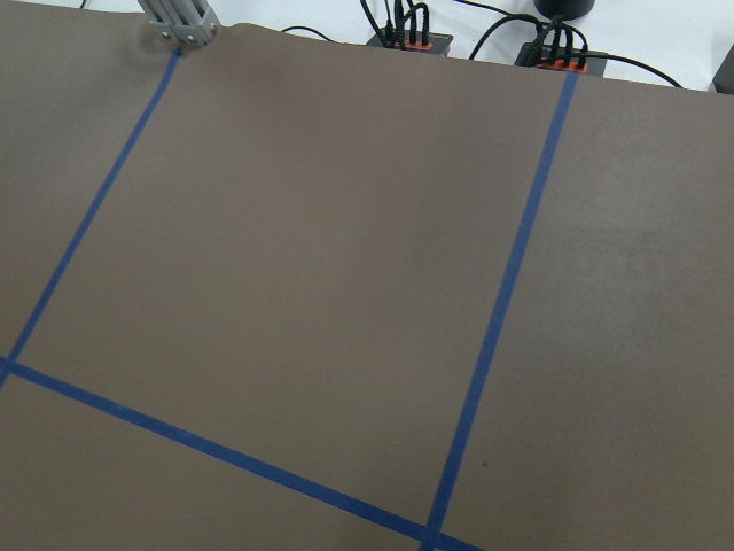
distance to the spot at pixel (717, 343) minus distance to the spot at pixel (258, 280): -3.3in
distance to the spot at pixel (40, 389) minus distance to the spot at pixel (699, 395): 3.8in
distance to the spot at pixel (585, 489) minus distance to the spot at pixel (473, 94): -5.0in
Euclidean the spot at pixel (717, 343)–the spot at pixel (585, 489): 5.4in
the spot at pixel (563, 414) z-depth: 14.6in
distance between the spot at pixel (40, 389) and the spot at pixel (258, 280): 8.3in
